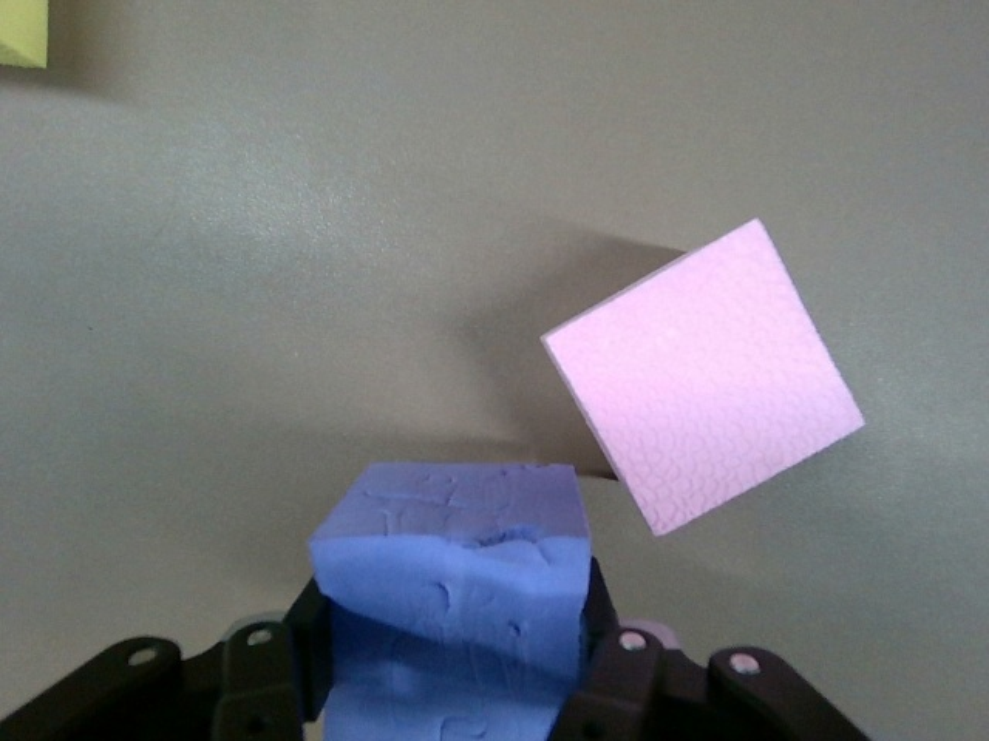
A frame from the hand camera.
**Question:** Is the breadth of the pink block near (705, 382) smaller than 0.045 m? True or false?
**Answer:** false

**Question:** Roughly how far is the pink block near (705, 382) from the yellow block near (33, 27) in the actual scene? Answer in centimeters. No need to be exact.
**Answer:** 25

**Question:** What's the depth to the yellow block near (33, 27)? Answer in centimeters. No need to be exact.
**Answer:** 21

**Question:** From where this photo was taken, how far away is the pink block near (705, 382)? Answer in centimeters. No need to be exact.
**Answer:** 15

